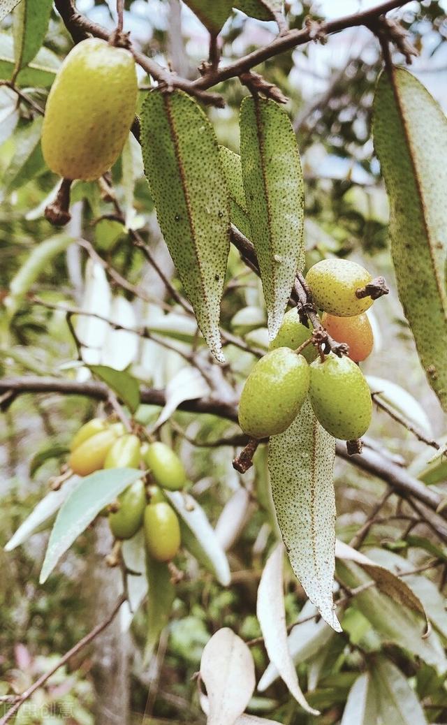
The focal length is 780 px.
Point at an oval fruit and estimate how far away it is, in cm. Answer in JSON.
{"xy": [90, 110], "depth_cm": 13.8}
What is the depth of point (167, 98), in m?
0.148
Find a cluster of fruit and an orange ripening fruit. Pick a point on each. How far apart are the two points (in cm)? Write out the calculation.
Cluster of fruit: pixel (313, 364), depth ~ 16.6 cm
Orange ripening fruit: pixel (351, 333), depth ~ 18.2 cm
Offset in the image plane ~ 1.3 cm
Depth offset = 18.2 - 16.6 = 1.6 cm
Total distance = sqrt(offset in the image plane**2 + depth offset**2) = sqrt(1.3**2 + 1.6**2) = 2.1 cm
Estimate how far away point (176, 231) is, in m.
0.157
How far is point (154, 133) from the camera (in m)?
0.150
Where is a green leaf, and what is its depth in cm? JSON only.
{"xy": [189, 202], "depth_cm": 15.4}
